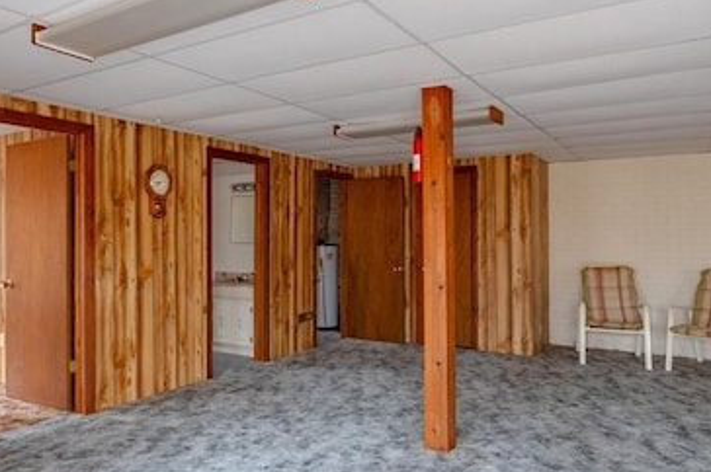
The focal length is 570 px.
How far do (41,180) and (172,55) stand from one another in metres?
2.18

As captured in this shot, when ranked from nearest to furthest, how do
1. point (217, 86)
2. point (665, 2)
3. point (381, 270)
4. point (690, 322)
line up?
1. point (665, 2)
2. point (217, 86)
3. point (690, 322)
4. point (381, 270)

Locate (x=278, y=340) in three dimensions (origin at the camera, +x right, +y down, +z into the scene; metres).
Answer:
(-0.87, 1.14, 6.21)

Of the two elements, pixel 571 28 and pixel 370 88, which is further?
pixel 370 88

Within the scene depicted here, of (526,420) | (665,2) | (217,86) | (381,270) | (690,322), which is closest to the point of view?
(665,2)

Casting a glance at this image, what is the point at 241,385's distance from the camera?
16.6ft

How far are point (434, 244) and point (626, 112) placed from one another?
1.93 m

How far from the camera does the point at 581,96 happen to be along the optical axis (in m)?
3.85

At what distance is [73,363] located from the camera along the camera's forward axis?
13.6ft

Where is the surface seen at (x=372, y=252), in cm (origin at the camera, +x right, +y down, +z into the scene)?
(18, 21, 740)

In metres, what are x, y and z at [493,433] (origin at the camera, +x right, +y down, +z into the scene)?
(0.90, 1.31, 3.92)

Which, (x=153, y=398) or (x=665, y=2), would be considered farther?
(x=153, y=398)

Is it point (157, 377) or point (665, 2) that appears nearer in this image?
point (665, 2)

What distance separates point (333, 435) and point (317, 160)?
383cm

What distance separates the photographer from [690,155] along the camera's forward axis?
652cm

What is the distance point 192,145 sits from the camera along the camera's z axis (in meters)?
5.03

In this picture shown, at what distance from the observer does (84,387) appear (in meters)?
4.08

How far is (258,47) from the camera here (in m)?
2.72

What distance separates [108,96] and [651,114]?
391cm

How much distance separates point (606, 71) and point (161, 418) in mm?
3659

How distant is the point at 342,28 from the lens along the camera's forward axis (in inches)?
98.3

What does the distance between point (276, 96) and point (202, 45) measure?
105 cm

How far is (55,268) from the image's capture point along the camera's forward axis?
13.7 ft
